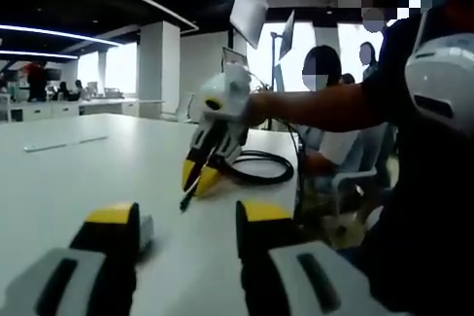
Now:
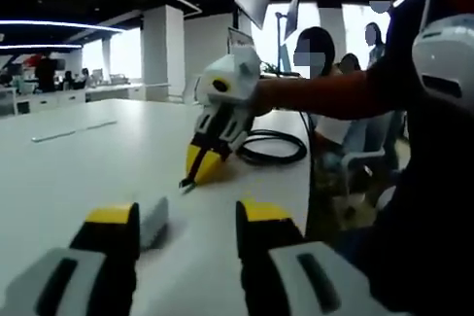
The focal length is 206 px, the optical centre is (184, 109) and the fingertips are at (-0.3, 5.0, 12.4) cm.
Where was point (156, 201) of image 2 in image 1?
[146, 217]
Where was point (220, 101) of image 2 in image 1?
[214, 118]
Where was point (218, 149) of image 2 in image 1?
[214, 164]
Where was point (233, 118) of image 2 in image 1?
[228, 133]
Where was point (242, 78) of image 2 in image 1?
[233, 95]
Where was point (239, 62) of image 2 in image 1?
[230, 80]
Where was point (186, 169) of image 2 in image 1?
[182, 184]
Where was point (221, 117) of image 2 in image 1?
[216, 132]
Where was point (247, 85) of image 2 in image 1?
[238, 101]
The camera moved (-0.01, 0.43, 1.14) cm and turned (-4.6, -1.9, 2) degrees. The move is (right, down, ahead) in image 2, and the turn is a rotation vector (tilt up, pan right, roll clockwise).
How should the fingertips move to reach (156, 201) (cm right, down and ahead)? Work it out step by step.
In image 1: (146, 217)
Lens distortion: too large to triangulate
Depth by eye: about 17.2 cm
Right of the camera: about -2.5 cm
Down from the camera: about 8.3 cm
Offset = (right, down, depth) - fingertips = (-2.5, 8.3, 17.2) - (-0.3, 5.0, 12.4) = (-2.2, 3.3, 4.8) cm
Between the fingers? no
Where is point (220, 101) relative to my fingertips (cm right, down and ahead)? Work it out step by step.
In image 1: (214, 118)
Lens distortion: small
Corrected for the turn = (214, 118) rotated by (4.6, 1.9, -2) degrees = (221, 100)
Parallax in x = 221 - 220 = 1 px, too small to triangulate
Depth by eye: about 31.1 cm
Right of the camera: about 5.6 cm
Down from the camera: about -1.2 cm
Offset = (right, down, depth) - fingertips = (5.6, -1.2, 31.1) - (-0.3, 5.0, 12.4) = (5.9, -6.2, 18.7) cm
Between the fingers? no
